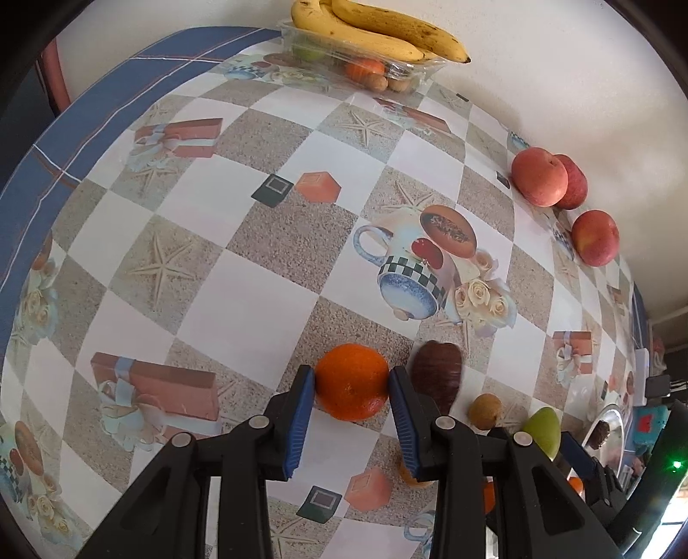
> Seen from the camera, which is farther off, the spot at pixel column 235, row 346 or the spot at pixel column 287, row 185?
The spot at pixel column 287, row 185 is the farther one.
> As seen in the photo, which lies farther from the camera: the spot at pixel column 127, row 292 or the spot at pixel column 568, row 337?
The spot at pixel column 568, row 337 is more distant.
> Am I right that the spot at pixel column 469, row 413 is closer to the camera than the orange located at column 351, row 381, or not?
no
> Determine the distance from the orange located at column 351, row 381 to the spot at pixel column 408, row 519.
I get 120 mm.
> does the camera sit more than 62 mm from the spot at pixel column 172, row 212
yes
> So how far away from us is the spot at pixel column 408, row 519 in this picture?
It's about 132 mm away.
